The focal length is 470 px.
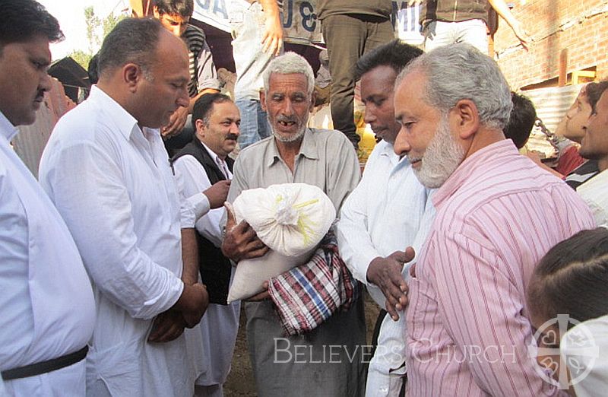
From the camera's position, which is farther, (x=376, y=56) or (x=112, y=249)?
(x=376, y=56)

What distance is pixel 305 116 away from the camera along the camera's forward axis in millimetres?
2490

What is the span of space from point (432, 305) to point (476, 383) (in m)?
0.23

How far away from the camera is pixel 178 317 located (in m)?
1.97

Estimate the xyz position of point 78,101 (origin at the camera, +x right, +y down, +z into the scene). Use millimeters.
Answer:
(-3248, -1397, 6844)

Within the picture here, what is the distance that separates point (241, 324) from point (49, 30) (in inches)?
157

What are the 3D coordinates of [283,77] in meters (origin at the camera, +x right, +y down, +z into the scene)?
(-0.10, -0.62, 2.45)

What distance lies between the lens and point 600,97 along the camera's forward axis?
2.35 meters

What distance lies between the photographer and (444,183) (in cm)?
147

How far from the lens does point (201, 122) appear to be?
142 inches

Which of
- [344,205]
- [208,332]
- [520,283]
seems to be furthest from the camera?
[208,332]

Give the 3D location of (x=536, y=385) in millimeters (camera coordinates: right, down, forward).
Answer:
(578, 465, 1178)

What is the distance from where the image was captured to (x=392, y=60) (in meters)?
2.28

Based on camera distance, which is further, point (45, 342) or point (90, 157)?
point (90, 157)

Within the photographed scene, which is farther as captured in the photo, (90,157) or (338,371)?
(338,371)

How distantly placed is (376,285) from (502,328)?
67 cm

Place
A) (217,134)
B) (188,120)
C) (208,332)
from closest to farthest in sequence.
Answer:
(208,332), (217,134), (188,120)

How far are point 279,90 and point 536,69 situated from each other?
987 centimetres

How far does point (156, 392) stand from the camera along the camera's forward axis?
1.88 m

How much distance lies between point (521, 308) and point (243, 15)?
3.86 meters

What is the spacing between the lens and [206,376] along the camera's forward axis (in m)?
2.86

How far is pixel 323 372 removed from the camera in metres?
2.21

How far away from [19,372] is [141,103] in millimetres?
1064
